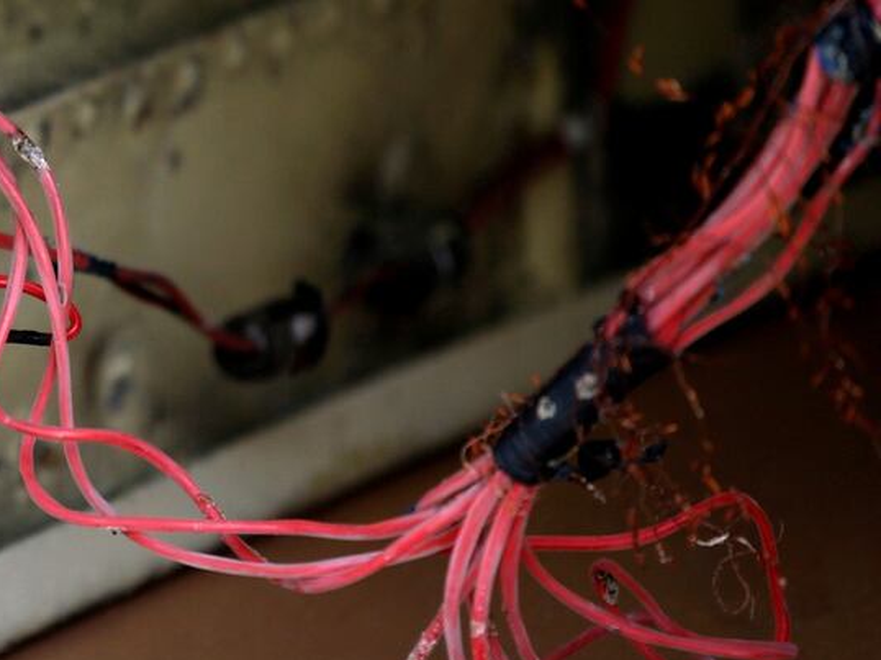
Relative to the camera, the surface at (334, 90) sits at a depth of 107.1 centimeters.
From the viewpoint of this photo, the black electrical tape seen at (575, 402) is 73.1 centimeters away.
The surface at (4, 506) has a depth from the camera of 96.0 centimeters.
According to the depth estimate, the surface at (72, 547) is 95.8 centimeters from the camera.
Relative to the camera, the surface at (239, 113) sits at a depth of 102.8 centimeters.
